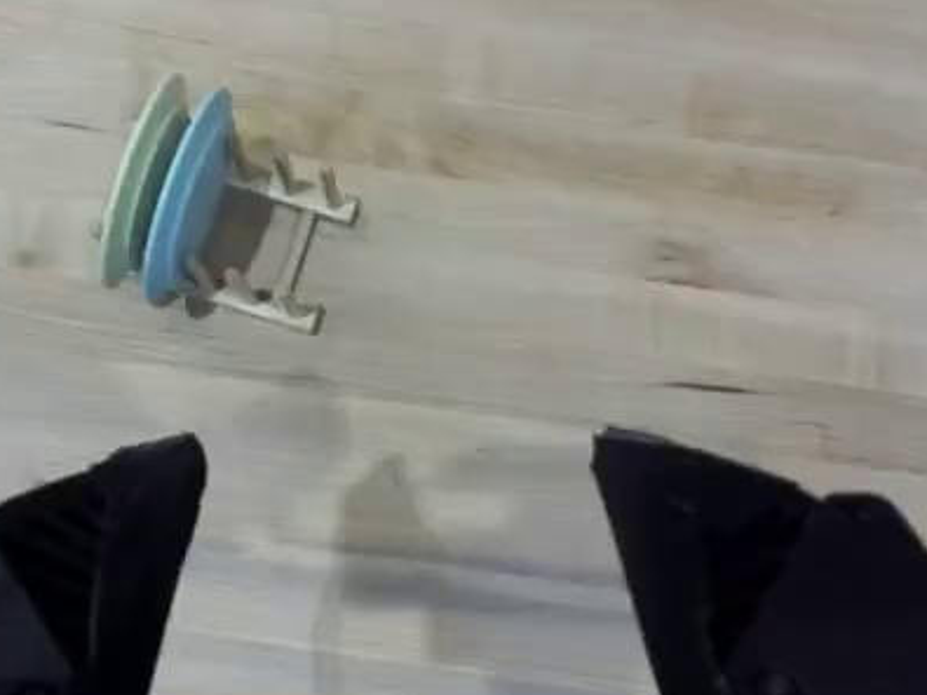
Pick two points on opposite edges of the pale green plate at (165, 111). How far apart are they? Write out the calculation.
Real size ~ 10.6 cm
Edges: (107, 285), (175, 75)
Apparent size = sqrt((175 - 107)**2 + (285 - 75)**2) = 221 px
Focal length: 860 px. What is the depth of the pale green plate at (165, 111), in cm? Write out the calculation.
Distance from the camera = focal length * real size / apparent size = 860 * 10.6 / 221 = 41.2 cm
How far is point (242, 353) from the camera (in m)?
0.499
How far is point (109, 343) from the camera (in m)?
0.499
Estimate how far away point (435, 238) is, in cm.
50.7
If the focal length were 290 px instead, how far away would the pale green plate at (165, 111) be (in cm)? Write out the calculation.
Distance from the camera = focal length * real size / apparent size = 290 * 10.6 / 221 = 13.9 cm
